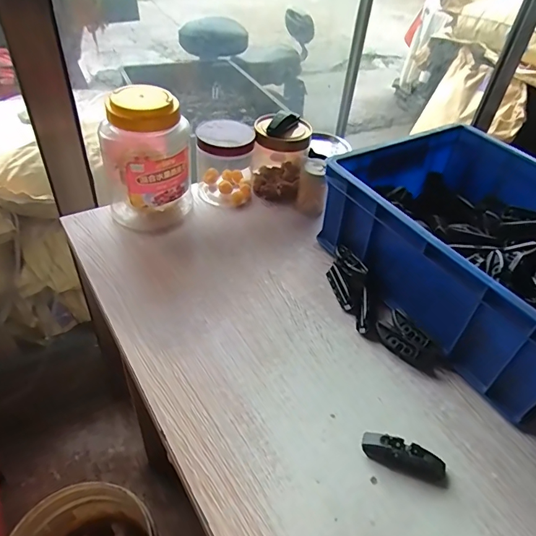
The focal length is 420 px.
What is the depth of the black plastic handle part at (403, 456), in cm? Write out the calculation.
Endpoints: (361, 441), (446, 470)
True span: about 8.0 cm
Span in the image = sqrt((446 - 361)^2 + (470 - 441)^2) = 90 px
Depth = focal length * true span / span in the image = 420 * 8.0 / 90 = 37.3 cm
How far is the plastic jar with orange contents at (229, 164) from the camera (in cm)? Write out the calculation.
Endpoints: (225, 119), (225, 207)
True span: about 13.3 cm
Span in the image = 207 - 119 = 88 px
Depth = focal length * true span / span in the image = 420 * 13.3 / 88 = 63.5 cm
